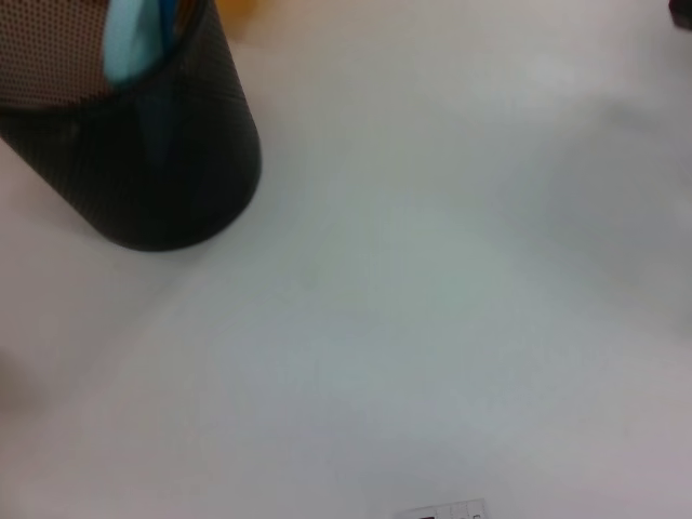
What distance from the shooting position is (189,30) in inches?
6.96

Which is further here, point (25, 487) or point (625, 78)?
point (625, 78)

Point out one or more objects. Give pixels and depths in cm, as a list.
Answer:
- pen holder [142, 151]: 19.7 cm

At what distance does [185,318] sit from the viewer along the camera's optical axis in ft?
0.842

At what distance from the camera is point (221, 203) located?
0.820ft

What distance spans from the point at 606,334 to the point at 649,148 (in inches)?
3.22

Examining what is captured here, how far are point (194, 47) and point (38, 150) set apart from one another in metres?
0.055

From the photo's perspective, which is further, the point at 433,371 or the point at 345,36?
the point at 345,36

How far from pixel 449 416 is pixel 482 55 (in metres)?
0.157

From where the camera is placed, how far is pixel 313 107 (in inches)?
11.27

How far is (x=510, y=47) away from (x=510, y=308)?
11.9 centimetres

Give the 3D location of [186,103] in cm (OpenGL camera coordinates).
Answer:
(-4.4, 4.6, -19.3)

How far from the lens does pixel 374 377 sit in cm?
24.5

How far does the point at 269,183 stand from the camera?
27.5 centimetres

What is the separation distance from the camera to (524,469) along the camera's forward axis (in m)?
0.232

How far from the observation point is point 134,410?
24.6 centimetres

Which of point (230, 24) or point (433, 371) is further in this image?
point (230, 24)

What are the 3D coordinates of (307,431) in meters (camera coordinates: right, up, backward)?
(-0.011, -0.062, -0.239)
